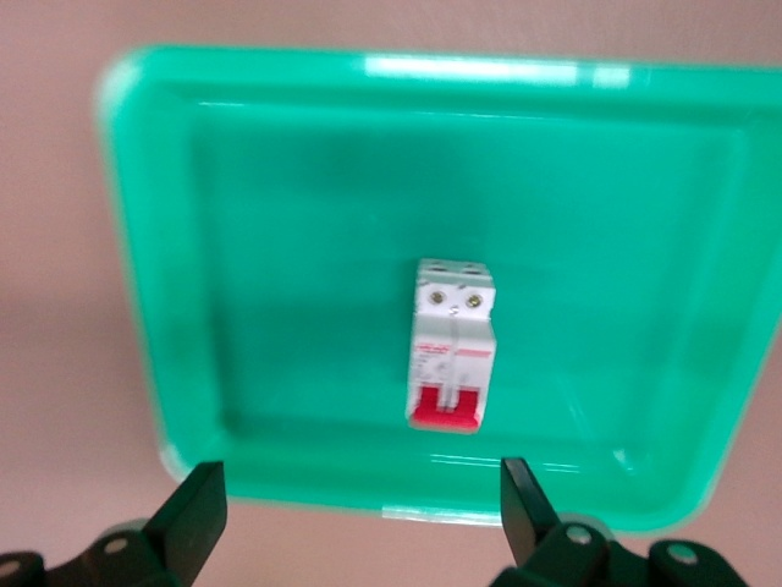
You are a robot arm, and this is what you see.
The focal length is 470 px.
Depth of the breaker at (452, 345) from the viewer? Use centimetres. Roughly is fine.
Along the camera's viewing axis, the breaker at (452, 345) is 21 cm out.
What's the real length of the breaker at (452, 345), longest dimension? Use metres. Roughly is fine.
The span of the breaker at (452, 345) along its longest direction is 0.09 m.
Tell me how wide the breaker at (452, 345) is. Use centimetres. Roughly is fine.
Edge to edge, the breaker at (452, 345) spans 4 cm.
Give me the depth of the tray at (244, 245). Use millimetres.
From where the picture was taken, the tray at (244, 245) is about 269 mm away.
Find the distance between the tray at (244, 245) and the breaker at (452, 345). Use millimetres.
Going straight from the tray at (244, 245) to the breaker at (452, 345) covers 134 mm.
